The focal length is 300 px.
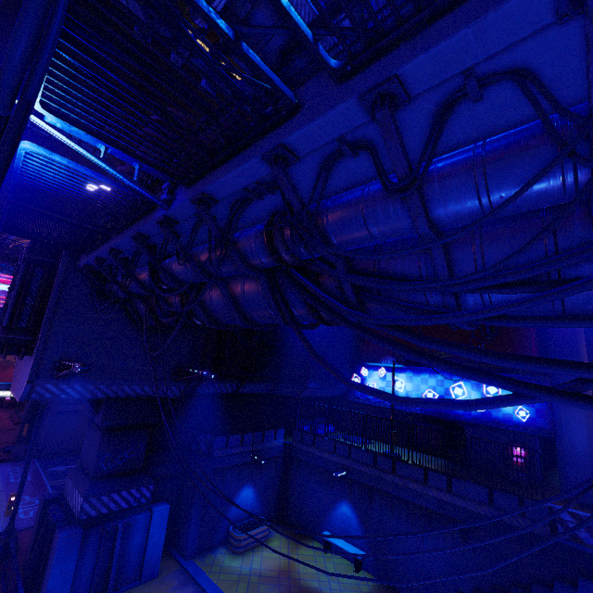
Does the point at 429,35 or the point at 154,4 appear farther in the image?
the point at 154,4

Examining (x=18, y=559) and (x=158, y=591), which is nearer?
(x=158, y=591)

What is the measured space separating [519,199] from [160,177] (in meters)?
5.87

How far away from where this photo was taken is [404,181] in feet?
10.2

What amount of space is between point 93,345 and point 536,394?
13.3 m

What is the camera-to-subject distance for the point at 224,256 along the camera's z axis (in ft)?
17.9

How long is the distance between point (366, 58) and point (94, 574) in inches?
678

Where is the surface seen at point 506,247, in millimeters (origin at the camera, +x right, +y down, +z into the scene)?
(2577, -597, 3641)

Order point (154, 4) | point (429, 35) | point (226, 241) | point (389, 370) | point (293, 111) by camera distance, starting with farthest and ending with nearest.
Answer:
point (389, 370), point (226, 241), point (293, 111), point (154, 4), point (429, 35)

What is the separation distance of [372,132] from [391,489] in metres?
15.8

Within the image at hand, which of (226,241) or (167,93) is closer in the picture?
(226,241)

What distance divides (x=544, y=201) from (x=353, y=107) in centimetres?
217

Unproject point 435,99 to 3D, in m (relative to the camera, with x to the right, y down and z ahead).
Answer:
(1.43, -2.04, 3.07)

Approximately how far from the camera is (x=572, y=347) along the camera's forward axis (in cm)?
1648

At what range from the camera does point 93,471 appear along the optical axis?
12.0 m

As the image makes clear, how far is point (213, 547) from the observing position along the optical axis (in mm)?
14750

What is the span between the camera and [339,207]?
4.27 metres

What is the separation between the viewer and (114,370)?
11.9 metres

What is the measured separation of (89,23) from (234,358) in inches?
3183

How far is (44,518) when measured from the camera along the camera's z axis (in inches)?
492

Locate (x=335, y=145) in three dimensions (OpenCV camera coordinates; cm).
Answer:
(51, -196, 383)

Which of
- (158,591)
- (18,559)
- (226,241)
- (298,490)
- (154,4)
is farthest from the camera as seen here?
(298,490)

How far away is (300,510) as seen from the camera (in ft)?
56.6
